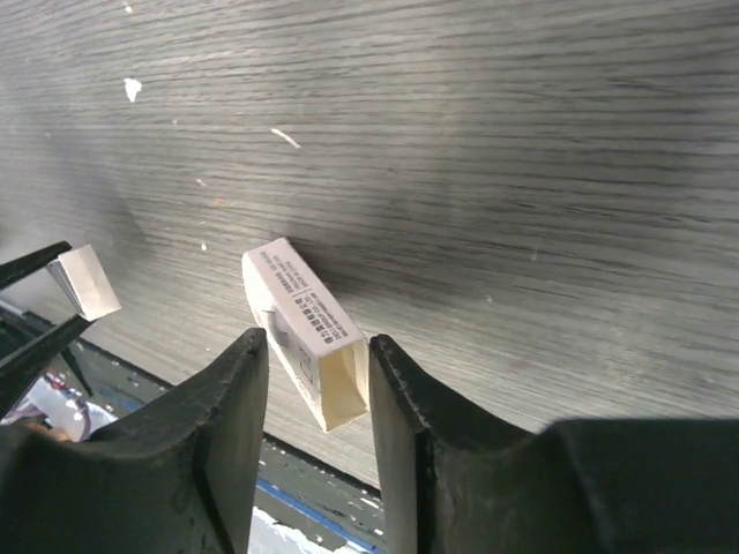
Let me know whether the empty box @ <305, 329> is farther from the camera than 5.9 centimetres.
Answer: yes
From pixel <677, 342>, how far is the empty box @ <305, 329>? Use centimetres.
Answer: 8.5
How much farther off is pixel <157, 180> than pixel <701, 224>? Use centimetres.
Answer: 8.9
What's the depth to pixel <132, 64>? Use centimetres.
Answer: 15.3
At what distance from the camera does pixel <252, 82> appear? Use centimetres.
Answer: 13.1
